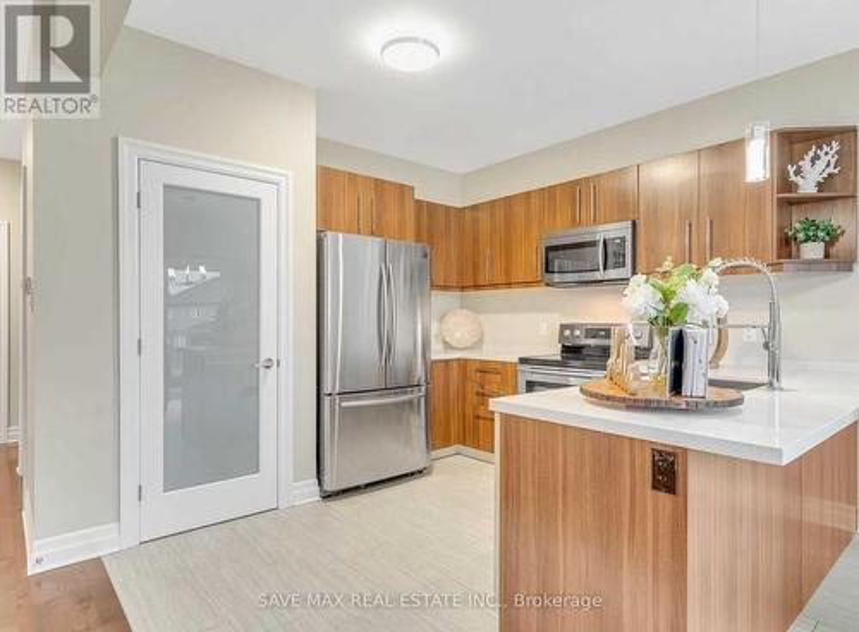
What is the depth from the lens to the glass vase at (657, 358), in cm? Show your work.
Edge pixels: (659, 326), (656, 383)
Real size across the view ≈ 18.1 cm
Size in the image = √((659 − 656)² + (383 − 326)²) = 57 px
Focal length ≈ 490 px
Depth = focal length × real size ÷ size in the image = 490 × 18.1 ÷ 57 = 155.6 cm
